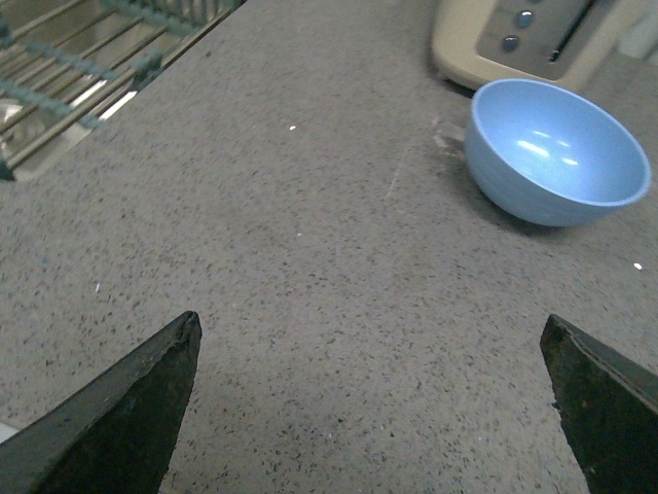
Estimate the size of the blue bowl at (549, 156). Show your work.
Real size ≈ 12.7 cm
Opposite edges: (466, 128), (648, 189)
Apparent size = √((648 − 466)² + (189 − 128)²) = 192 px
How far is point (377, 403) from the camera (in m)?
0.215
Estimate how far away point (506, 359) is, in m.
0.243
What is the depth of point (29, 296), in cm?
21.8
